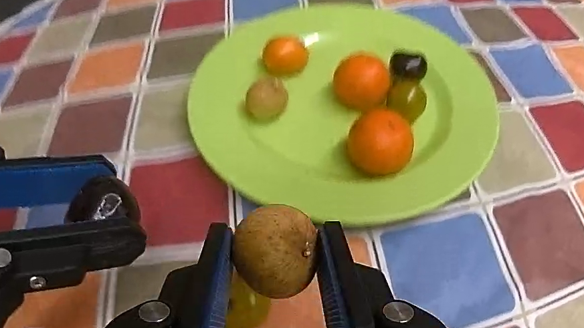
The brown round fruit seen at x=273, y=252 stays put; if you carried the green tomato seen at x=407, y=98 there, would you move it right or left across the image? Left
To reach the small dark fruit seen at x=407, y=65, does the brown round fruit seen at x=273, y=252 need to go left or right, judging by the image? Right
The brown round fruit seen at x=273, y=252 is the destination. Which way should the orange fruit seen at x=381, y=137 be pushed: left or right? Left
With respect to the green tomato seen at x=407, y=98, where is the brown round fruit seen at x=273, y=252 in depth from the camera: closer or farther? Closer
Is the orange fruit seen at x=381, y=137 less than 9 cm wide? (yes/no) Yes
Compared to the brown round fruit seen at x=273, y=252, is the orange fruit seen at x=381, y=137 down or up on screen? Up
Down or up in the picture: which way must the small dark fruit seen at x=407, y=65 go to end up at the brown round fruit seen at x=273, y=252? Down
